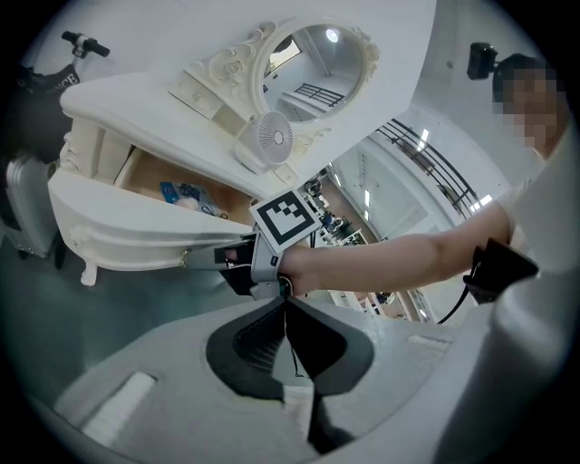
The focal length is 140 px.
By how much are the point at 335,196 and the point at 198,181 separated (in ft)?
17.312

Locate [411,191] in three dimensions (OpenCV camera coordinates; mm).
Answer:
(2468, -775, 2126)

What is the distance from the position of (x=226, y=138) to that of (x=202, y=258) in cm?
42.0

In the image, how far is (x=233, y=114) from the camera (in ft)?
1.223

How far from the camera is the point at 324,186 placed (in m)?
5.137

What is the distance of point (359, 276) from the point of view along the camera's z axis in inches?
6.47

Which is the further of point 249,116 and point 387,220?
point 387,220

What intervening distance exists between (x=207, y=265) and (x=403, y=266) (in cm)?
26.9

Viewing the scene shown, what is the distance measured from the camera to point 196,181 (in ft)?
1.148

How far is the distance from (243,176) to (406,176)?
129.09 inches

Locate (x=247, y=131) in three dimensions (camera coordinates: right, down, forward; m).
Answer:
(-0.099, -0.245, 0.289)

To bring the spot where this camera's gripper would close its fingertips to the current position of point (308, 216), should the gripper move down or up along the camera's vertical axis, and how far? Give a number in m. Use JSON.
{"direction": "up", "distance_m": 0.071}

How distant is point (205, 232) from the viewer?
0.626ft

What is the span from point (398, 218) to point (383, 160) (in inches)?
71.25

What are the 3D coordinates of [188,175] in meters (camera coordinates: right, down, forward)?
(-0.285, -0.159, 0.329)

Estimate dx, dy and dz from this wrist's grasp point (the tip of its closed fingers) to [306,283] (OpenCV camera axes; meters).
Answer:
(0.017, 0.015, 0.060)

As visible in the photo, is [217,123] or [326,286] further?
[217,123]

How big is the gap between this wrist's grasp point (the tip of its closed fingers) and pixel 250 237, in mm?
85

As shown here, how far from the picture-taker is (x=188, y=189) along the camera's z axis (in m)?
0.313

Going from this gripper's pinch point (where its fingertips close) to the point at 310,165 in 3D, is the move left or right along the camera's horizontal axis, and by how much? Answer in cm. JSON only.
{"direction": "right", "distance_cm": 15.1}

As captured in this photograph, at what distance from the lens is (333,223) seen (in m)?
4.923

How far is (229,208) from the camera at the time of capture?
42.3 cm

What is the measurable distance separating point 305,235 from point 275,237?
0.034 m

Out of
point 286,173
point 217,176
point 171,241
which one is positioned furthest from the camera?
point 286,173

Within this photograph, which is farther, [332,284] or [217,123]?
[217,123]

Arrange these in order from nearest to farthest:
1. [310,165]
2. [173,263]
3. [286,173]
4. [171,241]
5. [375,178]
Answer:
[171,241], [173,263], [286,173], [310,165], [375,178]

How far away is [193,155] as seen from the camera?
192 mm
